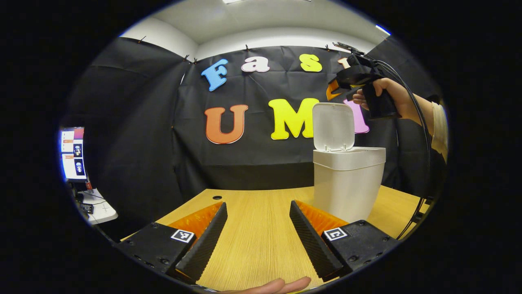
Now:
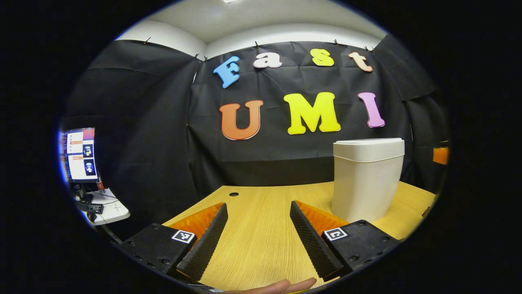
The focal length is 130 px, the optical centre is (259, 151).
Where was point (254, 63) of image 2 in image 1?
[242, 67]
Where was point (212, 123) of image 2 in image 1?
[197, 126]
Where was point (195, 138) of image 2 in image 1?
[180, 141]
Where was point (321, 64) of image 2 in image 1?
[309, 70]
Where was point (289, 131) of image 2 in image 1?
[272, 136]
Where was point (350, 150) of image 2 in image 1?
[329, 158]
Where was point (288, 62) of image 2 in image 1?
[276, 67]
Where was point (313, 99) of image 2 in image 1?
[298, 105]
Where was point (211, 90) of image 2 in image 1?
[197, 93]
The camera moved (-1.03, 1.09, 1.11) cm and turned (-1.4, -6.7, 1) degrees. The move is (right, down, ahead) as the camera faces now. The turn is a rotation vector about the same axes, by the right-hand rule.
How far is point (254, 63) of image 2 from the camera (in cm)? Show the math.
Same point in image 1: (242, 67)
Lens distortion: too large to triangulate
Estimated depth: about 77.6 cm
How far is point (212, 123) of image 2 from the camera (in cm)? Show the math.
Same point in image 1: (197, 126)
Lens distortion: too large to triangulate
Estimated depth: about 81.7 cm
